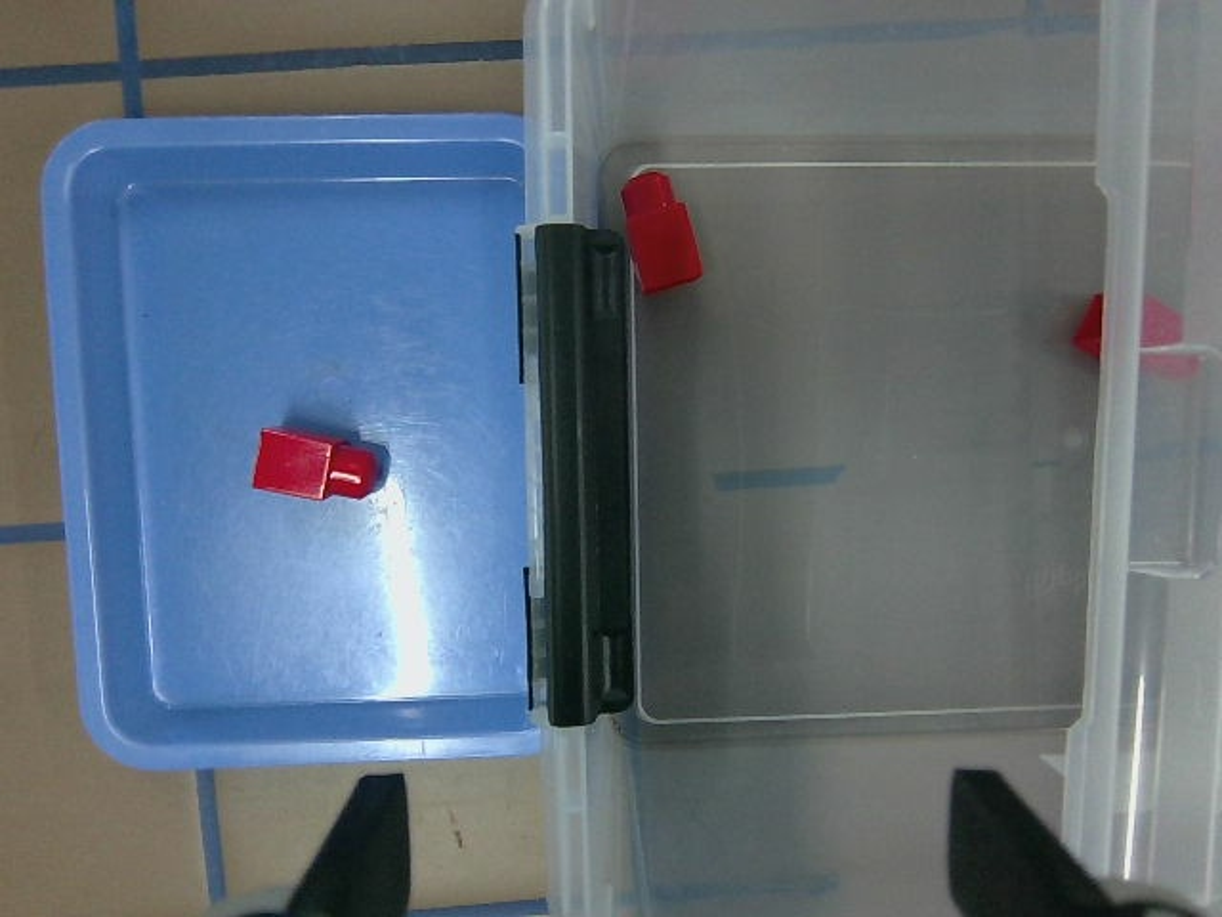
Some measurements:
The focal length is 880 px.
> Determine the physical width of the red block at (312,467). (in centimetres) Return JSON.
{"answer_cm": 3.1}
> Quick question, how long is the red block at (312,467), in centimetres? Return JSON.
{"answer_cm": 5.9}
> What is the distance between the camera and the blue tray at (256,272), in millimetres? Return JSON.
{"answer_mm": 470}
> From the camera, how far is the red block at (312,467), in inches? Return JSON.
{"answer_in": 17.8}
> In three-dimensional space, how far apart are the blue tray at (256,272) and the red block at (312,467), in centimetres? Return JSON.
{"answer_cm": 11.1}
